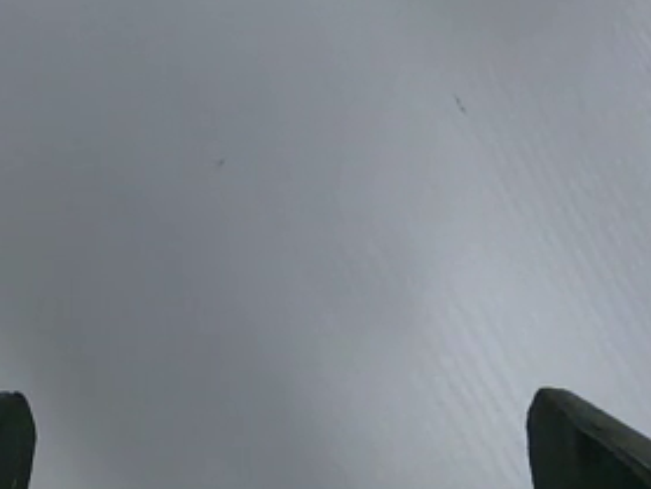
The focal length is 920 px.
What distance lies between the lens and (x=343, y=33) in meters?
0.32

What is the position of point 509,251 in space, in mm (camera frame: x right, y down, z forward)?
(64, 3, 328)

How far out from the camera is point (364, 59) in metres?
0.32

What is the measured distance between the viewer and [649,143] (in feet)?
1.06

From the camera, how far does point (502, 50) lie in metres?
0.32

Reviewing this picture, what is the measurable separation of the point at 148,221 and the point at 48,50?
0.229 ft

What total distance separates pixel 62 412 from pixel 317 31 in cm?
16.7

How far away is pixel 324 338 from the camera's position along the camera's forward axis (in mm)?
331

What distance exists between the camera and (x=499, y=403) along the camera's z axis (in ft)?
1.09

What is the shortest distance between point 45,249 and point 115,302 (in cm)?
3.2

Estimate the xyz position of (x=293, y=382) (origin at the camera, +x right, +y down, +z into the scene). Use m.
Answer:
(-0.012, 0.051, 0.332)

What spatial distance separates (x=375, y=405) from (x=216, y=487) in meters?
0.07

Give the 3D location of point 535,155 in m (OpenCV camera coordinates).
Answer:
(0.072, -0.031, 0.325)

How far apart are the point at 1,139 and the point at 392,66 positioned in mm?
141

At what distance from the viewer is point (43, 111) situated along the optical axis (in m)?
0.32

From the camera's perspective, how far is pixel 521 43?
32.2cm

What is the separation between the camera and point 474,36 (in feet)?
1.06

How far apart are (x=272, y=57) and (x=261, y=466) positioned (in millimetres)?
148
